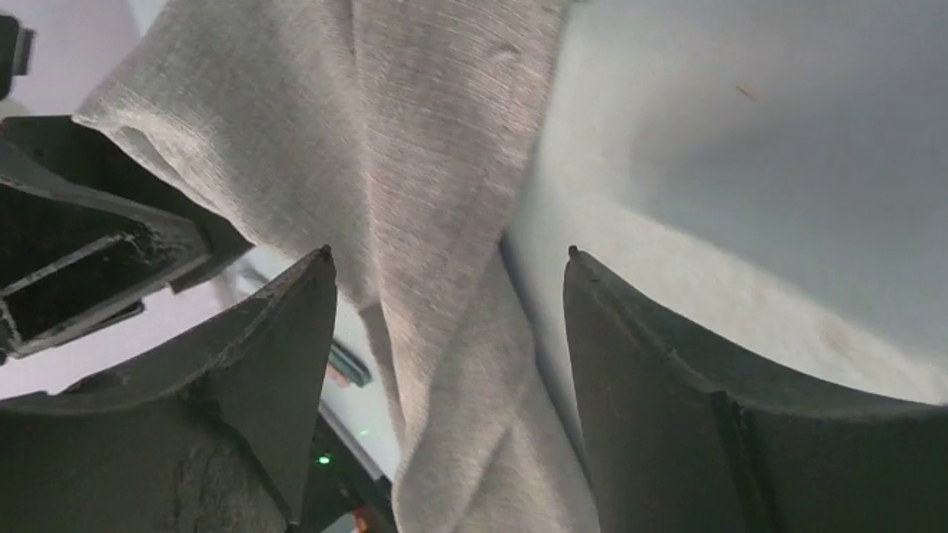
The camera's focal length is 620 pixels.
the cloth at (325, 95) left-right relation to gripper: Left.
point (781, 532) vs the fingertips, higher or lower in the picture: Lower.
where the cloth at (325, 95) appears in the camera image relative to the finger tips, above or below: Above.
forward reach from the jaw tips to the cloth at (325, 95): 7 centimeters.
